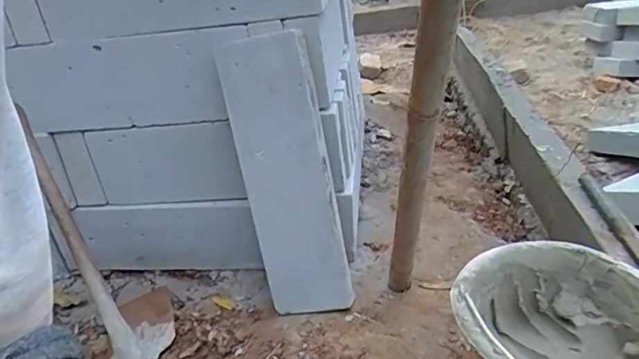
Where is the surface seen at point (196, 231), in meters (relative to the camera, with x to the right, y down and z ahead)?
(-0.326, 0.137, 1.305)

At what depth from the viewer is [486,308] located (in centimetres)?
82.5

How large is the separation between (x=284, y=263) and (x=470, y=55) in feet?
5.734

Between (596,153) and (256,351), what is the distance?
1.405 meters

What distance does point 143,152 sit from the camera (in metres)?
1.235

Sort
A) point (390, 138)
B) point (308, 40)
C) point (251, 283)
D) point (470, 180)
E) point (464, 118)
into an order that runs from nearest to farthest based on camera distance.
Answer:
point (308, 40) → point (251, 283) → point (470, 180) → point (390, 138) → point (464, 118)

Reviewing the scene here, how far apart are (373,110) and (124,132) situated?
1.473m

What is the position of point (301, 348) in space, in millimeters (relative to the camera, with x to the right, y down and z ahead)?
(-36, 347, 1008)

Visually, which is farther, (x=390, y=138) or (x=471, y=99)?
(x=471, y=99)

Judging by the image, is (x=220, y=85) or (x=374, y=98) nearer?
(x=220, y=85)

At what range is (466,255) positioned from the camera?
126.1cm

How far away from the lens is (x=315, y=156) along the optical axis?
1058 mm

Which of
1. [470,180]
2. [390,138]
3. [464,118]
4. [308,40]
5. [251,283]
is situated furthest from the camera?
[464,118]

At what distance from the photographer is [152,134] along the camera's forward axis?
1.205 meters

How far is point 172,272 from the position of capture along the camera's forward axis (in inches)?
53.68

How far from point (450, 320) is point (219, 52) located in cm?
74.4

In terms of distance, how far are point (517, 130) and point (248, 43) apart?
85.9 cm

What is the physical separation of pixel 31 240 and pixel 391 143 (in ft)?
6.027

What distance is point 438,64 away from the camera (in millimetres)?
648

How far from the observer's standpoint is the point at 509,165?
1.589 metres

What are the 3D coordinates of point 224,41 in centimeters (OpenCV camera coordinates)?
(-20.5, -29.8, 105.9)

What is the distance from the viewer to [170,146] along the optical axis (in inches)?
47.47
